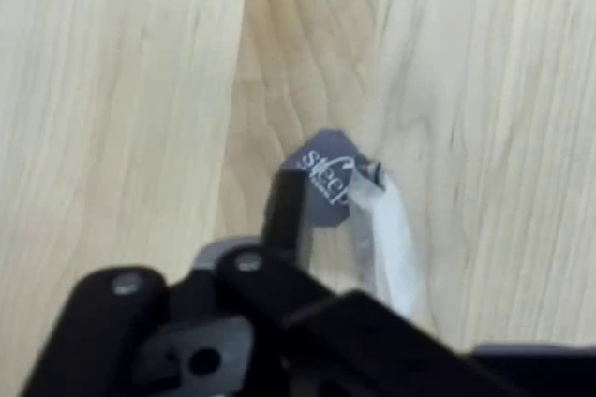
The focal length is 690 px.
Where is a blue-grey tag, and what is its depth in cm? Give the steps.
Position in the image: (325, 158)
Endpoints: (301, 147), (348, 203)
Size in the image = √((348 - 301)² + (203 - 147)²) = 73 px
Physical size ≈ 2.4 cm
Depth = focal length × physical size / size in the image = 690 × 2.4 / 73 = 22.7 cm
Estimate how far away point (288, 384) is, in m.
0.099
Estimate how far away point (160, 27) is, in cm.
21.8
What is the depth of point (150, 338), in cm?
9.8
